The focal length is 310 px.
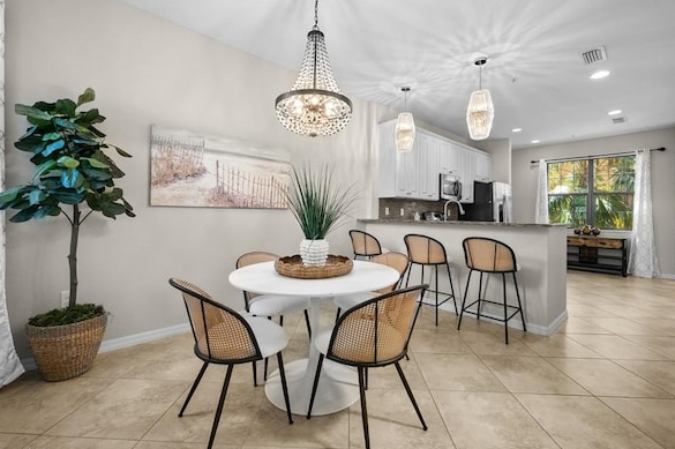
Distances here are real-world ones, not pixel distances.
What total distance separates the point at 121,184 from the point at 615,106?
6.25 meters

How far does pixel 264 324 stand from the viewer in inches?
67.4

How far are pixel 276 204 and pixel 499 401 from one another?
260 centimetres

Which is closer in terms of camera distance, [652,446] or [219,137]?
[652,446]

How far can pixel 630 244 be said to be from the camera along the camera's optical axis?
5.70 m

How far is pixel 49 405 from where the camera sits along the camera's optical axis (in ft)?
5.69

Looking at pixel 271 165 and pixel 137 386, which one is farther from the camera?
pixel 271 165

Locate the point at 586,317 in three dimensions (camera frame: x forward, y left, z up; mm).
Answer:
(3243, -2619, -981)

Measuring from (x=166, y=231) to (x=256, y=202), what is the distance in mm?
892

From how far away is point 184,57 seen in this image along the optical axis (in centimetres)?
276

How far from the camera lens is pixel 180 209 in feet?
9.09

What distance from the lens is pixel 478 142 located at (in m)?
6.78

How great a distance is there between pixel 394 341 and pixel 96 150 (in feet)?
7.42

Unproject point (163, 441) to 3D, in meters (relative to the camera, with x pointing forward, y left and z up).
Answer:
(1.48, 0.83, -1.04)

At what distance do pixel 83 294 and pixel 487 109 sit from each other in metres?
3.70

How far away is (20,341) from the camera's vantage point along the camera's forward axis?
2069mm

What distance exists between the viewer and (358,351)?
4.61ft

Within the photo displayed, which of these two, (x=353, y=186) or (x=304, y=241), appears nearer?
(x=304, y=241)

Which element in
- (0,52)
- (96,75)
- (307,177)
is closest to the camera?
(0,52)

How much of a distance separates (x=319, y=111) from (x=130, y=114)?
64.2 inches

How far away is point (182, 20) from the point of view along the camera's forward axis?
2.67 meters

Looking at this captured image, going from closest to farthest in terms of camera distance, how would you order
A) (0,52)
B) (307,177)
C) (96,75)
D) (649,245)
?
1. (0,52)
2. (96,75)
3. (307,177)
4. (649,245)

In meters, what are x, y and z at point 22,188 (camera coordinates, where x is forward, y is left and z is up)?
(1.83, 1.86, 0.21)
